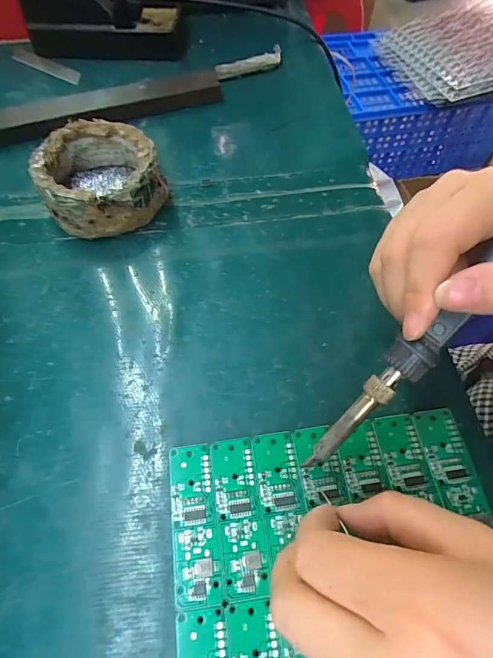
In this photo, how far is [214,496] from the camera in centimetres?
18.5

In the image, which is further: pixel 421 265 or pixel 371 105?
pixel 371 105

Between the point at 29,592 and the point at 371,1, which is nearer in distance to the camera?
the point at 29,592

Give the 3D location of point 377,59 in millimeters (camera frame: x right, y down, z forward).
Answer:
(336, -691, 975)

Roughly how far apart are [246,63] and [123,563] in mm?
428

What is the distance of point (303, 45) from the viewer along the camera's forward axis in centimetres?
40.3

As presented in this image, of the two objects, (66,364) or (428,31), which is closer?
(66,364)

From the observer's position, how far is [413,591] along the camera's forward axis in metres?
0.107

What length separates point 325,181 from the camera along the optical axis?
30.9 cm

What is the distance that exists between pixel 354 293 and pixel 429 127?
2.989 feet

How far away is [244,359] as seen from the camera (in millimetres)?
234

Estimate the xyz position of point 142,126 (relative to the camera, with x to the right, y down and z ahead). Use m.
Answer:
(-0.094, -0.182, 0.341)

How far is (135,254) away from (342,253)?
149 mm

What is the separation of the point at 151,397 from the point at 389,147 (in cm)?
98.4

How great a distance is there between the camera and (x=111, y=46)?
0.378 meters

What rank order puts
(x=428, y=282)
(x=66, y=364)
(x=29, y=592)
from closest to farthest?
1. (x=428, y=282)
2. (x=29, y=592)
3. (x=66, y=364)

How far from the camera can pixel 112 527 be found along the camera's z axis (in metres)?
0.190

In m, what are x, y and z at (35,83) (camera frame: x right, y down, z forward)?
(-0.206, -0.240, 0.372)

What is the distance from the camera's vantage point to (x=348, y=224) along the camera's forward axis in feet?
0.937

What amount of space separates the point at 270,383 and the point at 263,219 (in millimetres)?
130

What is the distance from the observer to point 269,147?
0.327m

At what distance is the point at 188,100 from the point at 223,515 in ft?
1.126

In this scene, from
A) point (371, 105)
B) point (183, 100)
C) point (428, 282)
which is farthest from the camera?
point (371, 105)
